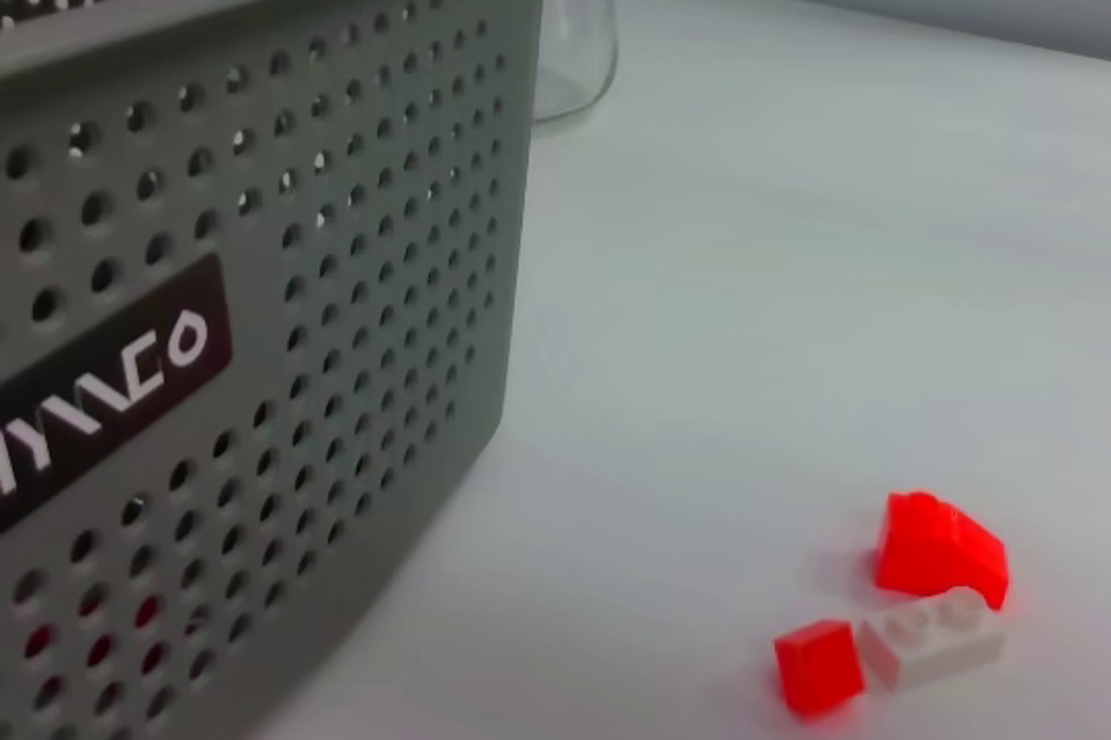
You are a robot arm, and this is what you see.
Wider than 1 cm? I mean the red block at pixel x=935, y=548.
yes
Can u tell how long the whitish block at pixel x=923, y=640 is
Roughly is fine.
Based on the photo, the length of the whitish block at pixel x=923, y=640 is estimated at 3 cm.
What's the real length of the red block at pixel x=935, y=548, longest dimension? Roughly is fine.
The span of the red block at pixel x=935, y=548 along its longest direction is 3 cm.
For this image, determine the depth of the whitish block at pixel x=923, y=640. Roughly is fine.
The range from the camera to the whitish block at pixel x=923, y=640 is 29 cm.
